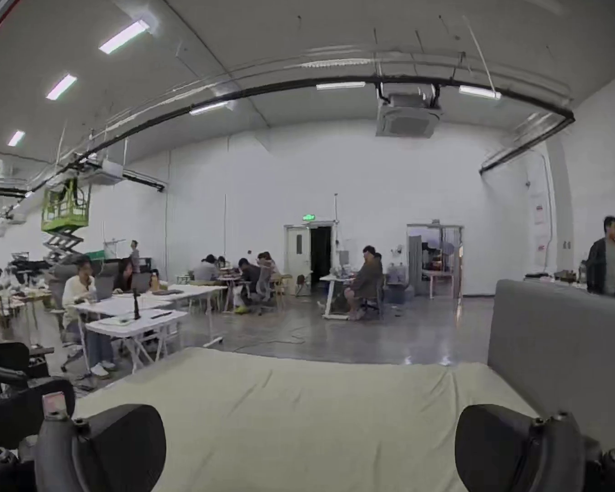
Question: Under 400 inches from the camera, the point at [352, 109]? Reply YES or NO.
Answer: YES

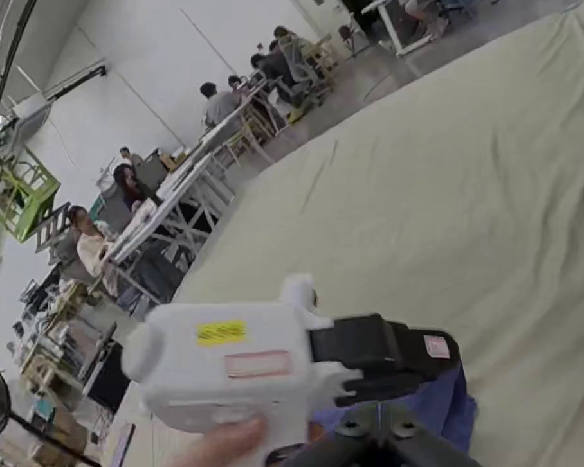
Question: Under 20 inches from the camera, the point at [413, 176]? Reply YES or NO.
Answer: NO

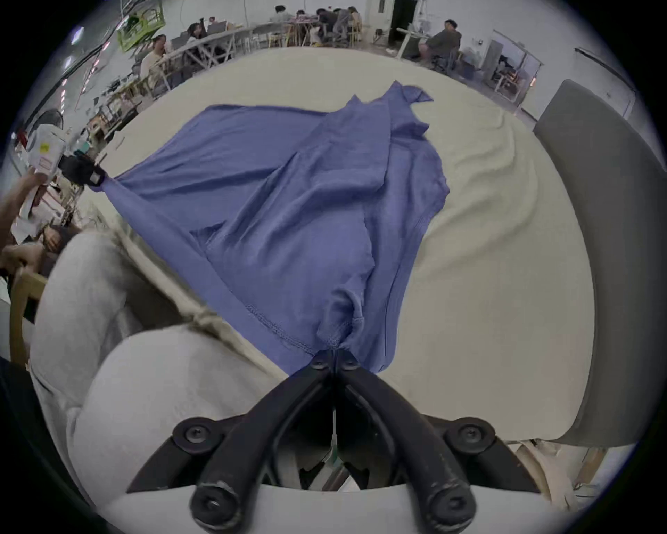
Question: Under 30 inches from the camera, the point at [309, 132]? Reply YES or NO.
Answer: YES

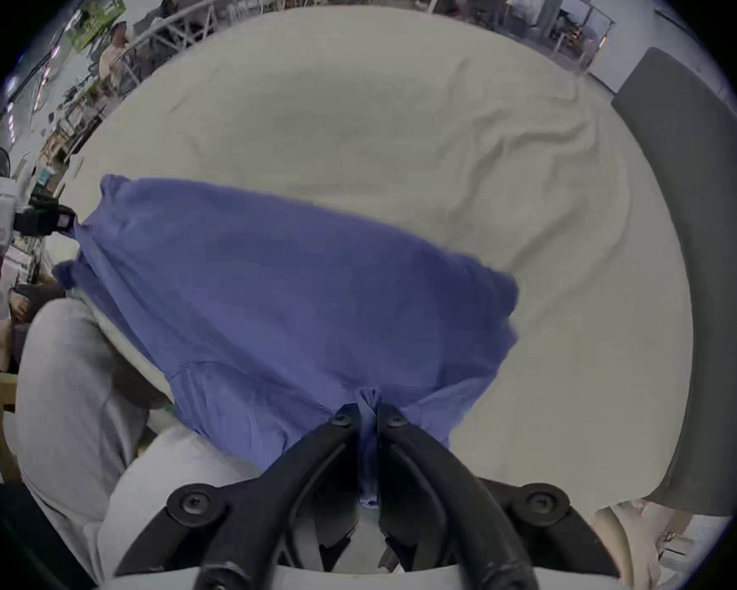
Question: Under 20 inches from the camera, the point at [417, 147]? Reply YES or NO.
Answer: YES

